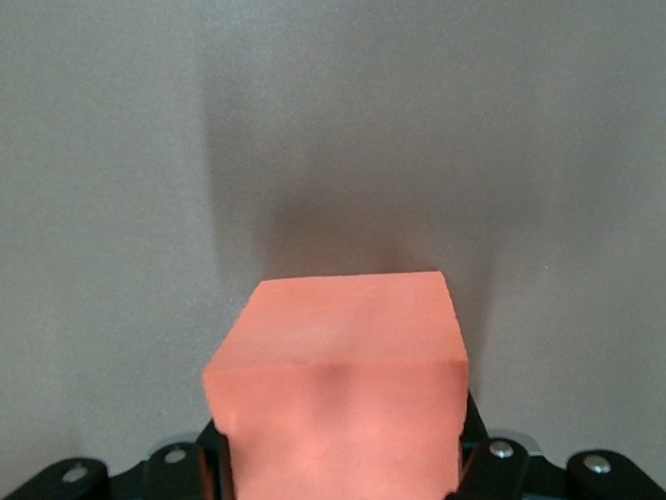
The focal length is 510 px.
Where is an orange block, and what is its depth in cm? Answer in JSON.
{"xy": [336, 376], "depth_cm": 11.3}
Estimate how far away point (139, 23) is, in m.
0.150
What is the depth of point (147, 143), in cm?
15.9
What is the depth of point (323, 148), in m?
0.162
